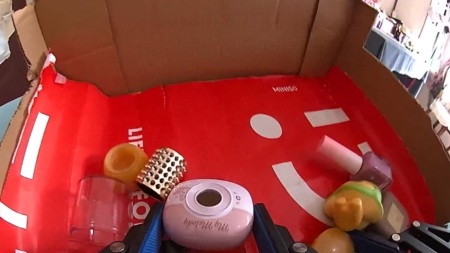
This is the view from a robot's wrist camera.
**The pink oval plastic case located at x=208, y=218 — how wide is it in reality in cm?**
Around 4.9 cm, I'd say.

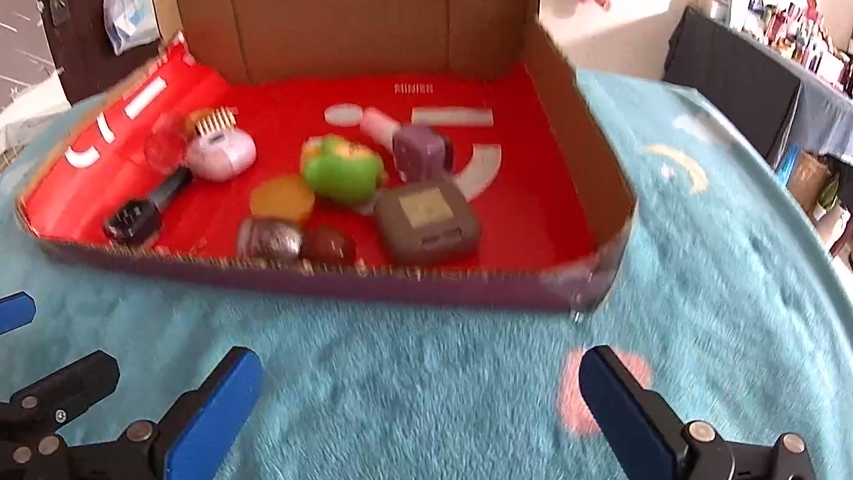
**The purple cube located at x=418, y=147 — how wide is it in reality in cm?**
Around 3.6 cm, I'd say.

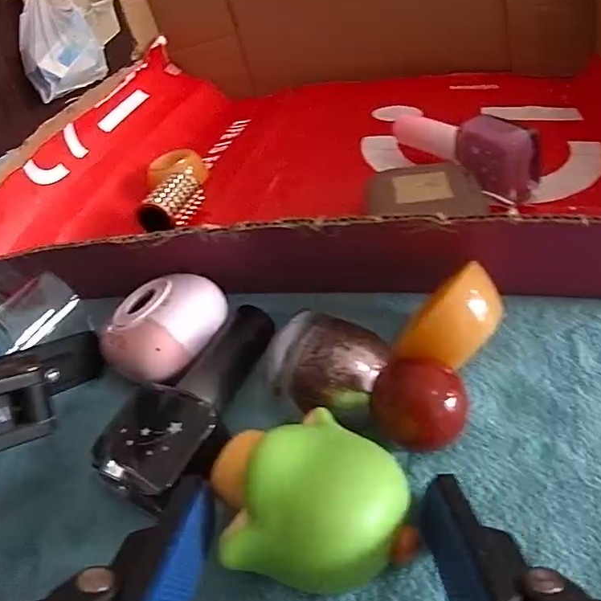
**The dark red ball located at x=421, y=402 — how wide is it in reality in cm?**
Around 2.6 cm, I'd say.

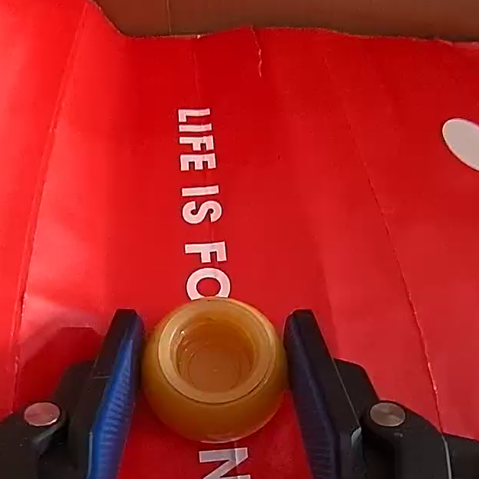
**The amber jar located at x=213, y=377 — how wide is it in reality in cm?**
Around 3.4 cm, I'd say.

